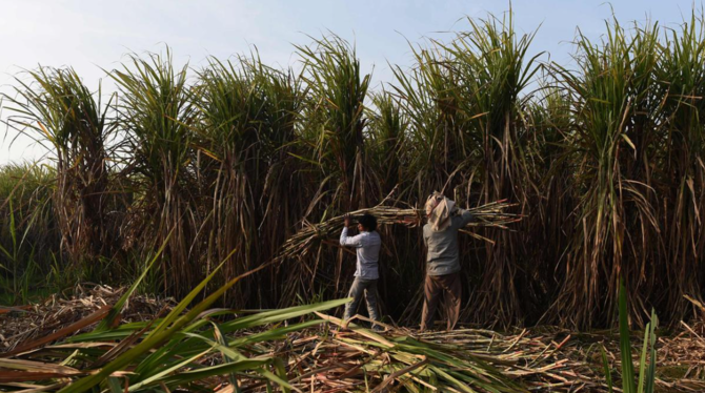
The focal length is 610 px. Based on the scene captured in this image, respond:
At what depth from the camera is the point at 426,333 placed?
4055 mm

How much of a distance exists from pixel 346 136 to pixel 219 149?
3.94 ft

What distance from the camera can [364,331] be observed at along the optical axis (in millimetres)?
2369

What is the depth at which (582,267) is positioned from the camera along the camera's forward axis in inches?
196

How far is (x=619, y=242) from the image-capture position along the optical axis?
4.72m

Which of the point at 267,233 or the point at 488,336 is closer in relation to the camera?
the point at 488,336

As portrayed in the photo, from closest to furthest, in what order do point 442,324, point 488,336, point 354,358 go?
point 354,358 < point 488,336 < point 442,324

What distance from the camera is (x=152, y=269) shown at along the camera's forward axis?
18.8 feet

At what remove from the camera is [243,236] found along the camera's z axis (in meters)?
5.59

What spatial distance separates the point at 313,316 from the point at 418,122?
6.59ft

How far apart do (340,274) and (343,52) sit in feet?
6.71

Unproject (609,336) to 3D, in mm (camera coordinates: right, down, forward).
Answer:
(1999, 1092, 4758)

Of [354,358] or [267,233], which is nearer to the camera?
[354,358]

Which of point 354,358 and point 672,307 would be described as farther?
point 672,307

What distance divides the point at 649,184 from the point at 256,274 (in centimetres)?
346

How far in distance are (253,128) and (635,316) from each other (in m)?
3.67

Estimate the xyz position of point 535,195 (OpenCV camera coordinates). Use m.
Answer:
(1.58, 0.00, 5.31)

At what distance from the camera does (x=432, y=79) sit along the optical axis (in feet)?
17.6

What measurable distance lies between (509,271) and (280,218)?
212cm

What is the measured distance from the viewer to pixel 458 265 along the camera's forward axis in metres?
5.12

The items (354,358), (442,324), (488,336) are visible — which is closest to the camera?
(354,358)

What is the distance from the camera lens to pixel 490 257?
5.27m

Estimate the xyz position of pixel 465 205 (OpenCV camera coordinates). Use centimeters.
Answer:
(99, 8, 538)
